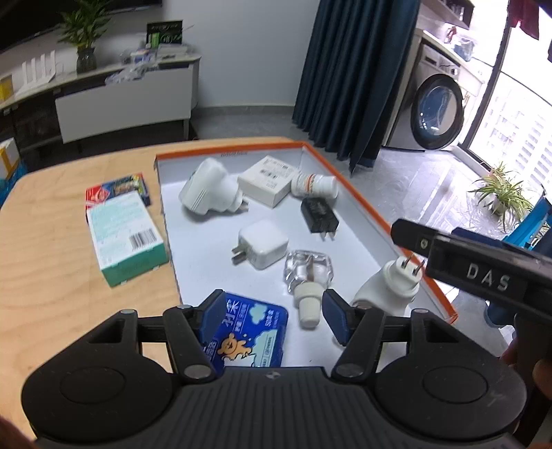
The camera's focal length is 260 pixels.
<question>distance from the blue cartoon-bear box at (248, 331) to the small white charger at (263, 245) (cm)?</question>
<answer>9.3 centimeters.</answer>
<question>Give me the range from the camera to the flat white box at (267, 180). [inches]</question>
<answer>13.1 inches.</answer>
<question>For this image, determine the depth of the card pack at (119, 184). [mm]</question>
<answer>301 millimeters.</answer>
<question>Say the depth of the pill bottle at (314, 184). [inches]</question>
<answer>13.0 inches.</answer>
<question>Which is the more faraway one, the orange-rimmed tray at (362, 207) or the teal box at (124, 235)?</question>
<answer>The orange-rimmed tray.</answer>
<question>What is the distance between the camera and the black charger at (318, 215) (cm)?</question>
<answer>31.1 centimeters.</answer>
